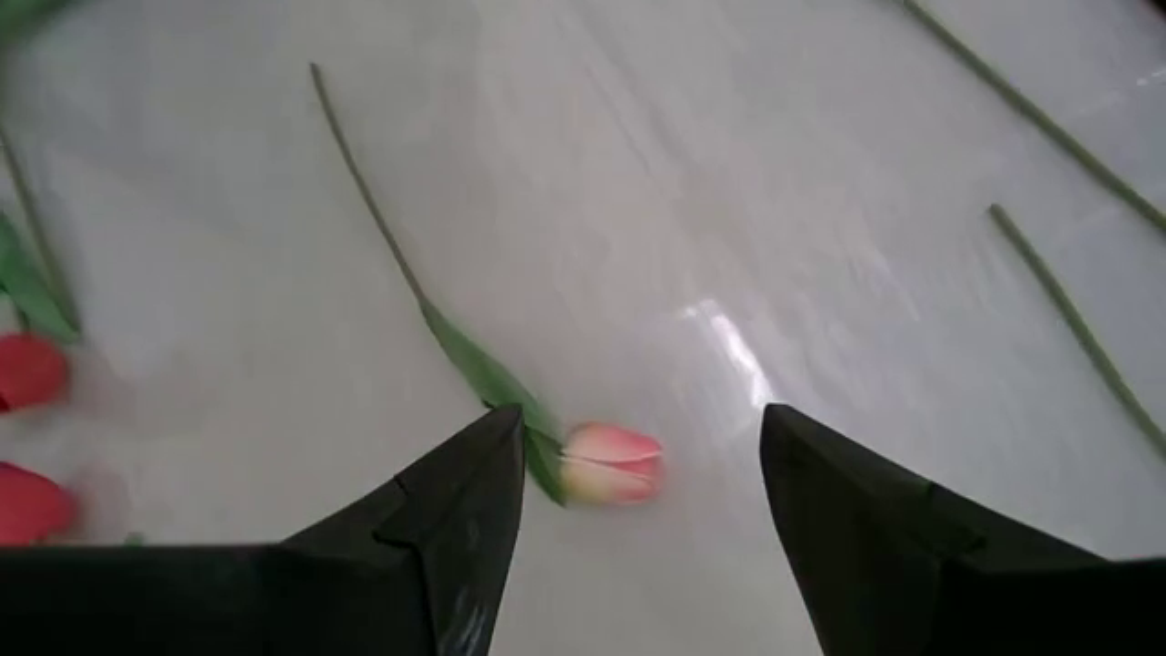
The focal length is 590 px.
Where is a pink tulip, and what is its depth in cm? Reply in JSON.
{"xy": [613, 463], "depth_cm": 25.1}
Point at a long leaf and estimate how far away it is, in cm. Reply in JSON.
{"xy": [496, 385], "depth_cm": 28.7}
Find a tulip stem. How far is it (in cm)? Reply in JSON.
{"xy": [1106, 370], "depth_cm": 26.8}
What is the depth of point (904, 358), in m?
0.281
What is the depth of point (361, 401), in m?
0.305
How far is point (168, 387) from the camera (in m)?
0.319
